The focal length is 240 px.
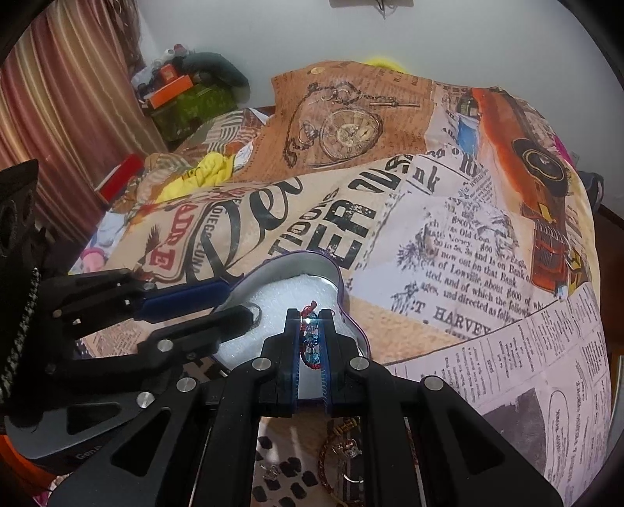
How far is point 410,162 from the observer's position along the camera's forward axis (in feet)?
0.86

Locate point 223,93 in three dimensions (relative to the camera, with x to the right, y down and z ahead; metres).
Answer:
(-0.556, -1.130, 1.304)

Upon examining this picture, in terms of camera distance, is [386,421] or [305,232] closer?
[386,421]

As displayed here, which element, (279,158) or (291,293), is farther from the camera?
(279,158)

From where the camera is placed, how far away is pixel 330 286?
161 mm

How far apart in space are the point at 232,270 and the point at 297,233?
69 mm

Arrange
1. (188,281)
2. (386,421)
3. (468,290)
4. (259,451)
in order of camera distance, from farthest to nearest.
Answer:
(188,281) → (468,290) → (259,451) → (386,421)

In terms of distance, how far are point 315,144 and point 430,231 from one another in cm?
33.6

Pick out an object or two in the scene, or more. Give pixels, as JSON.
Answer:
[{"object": "red-and-blue bracelet", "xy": [309, 339]}]

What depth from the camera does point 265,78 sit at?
4.031ft

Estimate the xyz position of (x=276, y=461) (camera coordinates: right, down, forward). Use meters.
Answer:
(-0.016, 0.119, 0.102)

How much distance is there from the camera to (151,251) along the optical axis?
0.844ft

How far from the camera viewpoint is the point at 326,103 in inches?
17.10

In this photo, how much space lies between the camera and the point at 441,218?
0.624 ft

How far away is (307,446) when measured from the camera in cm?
11.0

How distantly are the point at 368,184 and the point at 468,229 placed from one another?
10.9cm

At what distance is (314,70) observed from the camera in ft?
1.48

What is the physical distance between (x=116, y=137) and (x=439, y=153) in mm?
1894
